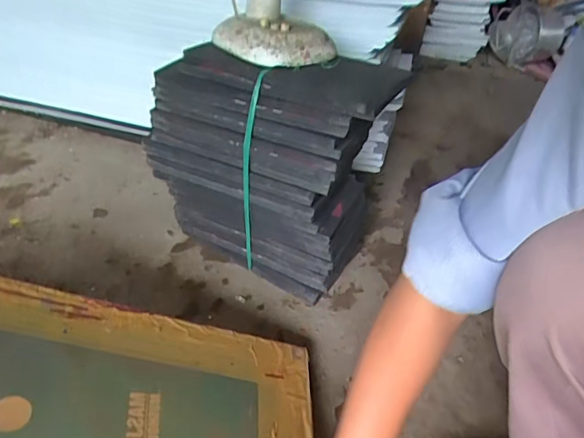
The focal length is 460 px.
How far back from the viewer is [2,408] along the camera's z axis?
412mm

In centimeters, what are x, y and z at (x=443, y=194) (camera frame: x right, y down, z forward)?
(10.2, -1.7, 30.8)

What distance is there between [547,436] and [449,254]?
0.154 meters

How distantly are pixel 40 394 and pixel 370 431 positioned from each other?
1.007 feet

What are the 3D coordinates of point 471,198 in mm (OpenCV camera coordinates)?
(118, -14, 300)

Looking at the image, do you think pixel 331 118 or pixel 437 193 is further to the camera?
pixel 331 118

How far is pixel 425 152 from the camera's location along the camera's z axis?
1.210 metres

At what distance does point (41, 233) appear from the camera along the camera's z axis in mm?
785

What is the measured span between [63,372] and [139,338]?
0.086 meters

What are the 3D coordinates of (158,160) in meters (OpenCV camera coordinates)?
(-0.205, -0.089, 0.701)

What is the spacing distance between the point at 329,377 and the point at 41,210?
24.67 inches

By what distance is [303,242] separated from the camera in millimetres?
656

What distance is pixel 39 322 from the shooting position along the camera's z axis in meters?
0.486

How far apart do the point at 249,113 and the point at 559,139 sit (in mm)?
424

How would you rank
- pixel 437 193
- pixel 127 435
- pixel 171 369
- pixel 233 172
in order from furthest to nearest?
pixel 233 172
pixel 171 369
pixel 127 435
pixel 437 193

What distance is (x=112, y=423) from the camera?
44.0 centimetres

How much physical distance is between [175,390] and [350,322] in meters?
0.293

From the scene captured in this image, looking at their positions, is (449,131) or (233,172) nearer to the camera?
(233,172)

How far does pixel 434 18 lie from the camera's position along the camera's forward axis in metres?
1.916

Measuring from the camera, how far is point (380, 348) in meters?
0.362

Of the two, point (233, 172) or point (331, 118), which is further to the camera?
point (233, 172)

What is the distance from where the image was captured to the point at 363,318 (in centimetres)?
69.8

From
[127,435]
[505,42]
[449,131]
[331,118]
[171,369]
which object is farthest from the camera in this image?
[505,42]
